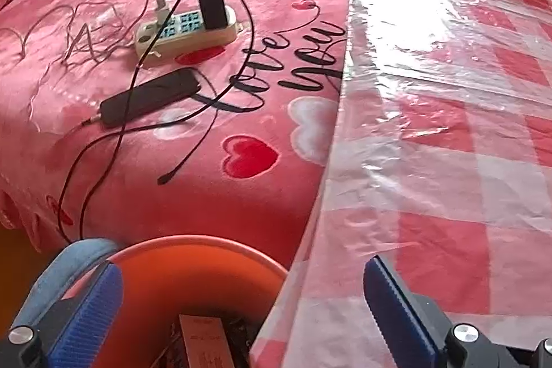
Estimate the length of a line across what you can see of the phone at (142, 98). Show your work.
True size ≈ 14.0 cm
Endpoints: (99, 117), (195, 77)
Size in pixels = √((195 - 99)² + (117 - 77)²) = 104 px
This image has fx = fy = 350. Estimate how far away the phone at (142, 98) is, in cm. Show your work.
Depth = focal length · true size / size in pixels = 350 · 14.0 / 104 = 47.1 cm
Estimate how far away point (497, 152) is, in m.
0.192
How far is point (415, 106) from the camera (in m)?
0.230
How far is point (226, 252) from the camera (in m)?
0.259
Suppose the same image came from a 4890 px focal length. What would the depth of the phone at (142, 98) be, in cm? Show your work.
Depth = focal length · true size / size in pixels = 4890 · 14.0 / 104 = 658.3 cm
